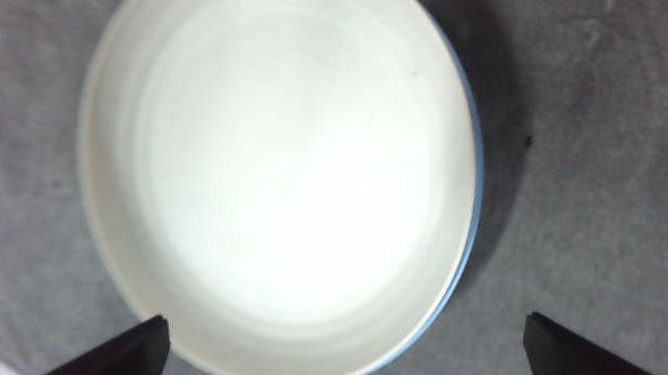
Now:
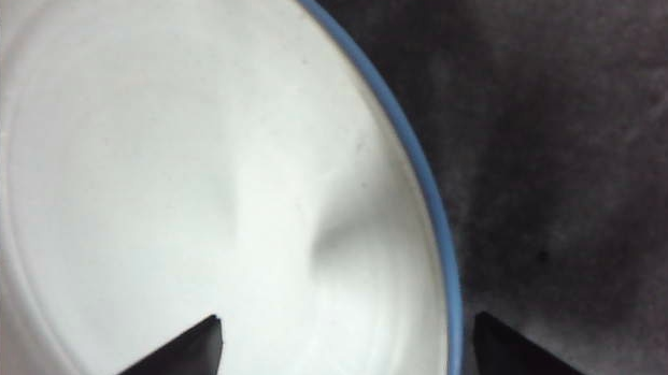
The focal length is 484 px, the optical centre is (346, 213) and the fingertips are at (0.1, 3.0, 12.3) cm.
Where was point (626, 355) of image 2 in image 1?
[582, 197]
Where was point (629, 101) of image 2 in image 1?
[574, 39]
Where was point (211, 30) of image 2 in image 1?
[322, 7]
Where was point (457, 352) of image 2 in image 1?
[479, 207]
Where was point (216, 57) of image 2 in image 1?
[323, 25]
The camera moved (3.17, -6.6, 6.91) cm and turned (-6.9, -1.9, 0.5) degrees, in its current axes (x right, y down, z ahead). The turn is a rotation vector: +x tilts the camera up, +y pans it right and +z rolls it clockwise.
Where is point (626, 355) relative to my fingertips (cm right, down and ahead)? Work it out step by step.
Same point in image 1: (582, 197)
Lens distortion: small
With the camera's turn undone = (582, 197) rotated by (6.9, 1.9, -0.5) degrees = (605, 135)
Parallax in y = 135 − 355 = -220 px
Pixels from centre = 135 − 213 = -78 px
Depth = (focal length × move down − pixels from centre × move ahead) ÷ parallax = (484 × (-6.6) − (-78) × 6.91) ÷ (-220) = (-3194.4 − (-538.98)) ÷ (-220) = -2655.42 ÷ (-220) = 12.1 cm
Right of the camera = (x − centre x) × depth ÷ focal length = (626 − 346) × 12.1 ÷ 484 = 7.0 cm
Down from the camera = (y − centre y) × depth ÷ focal length = (355 − 213) × 12.1 ÷ 484 = 3.6 cm
From the fingertips = (right, down, depth) − fingertips = (7.0, 3.6, 12.1) − (0.1, 3.0, 12.3) = (6.9, 0.6, -0.2) cm
Between the fingers? no
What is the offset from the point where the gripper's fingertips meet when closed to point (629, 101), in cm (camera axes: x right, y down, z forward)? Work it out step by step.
Same point in image 1: (574, 39)
Lens distortion: small
With the camera's turn undone = (574, 39) rotated by (6.9, 1.9, -0.5) degrees = (605, -36)
Parallax in y = -36 − 101 = -137 px
Pixels from centre = -36 − 213 = -249 px
Depth = (focal length × move down − pixels from centre × move ahead) ÷ parallax = (484 × (-6.6) − (-249) × 6.91) ÷ (-137) = (-3194.4 − (-1720.59)) ÷ (-137) = -1473.81 ÷ (-137) = 10.8 cm
Right of the camera = (x − centre x) × depth ÷ focal length = (629 − 346) × 10.8 ÷ 484 = 6.3 cm
Down from the camera = (y − centre y) × depth ÷ focal length = (101 − 213) × 10.8 ÷ 484 = -2.5 cm
From the fingertips = (right, down, depth) − fingertips = (6.3, -2.5, 10.8) − (0.1, 3.0, 12.3) = (6.2, -5.5, -1.5) cm
Between the fingers? no
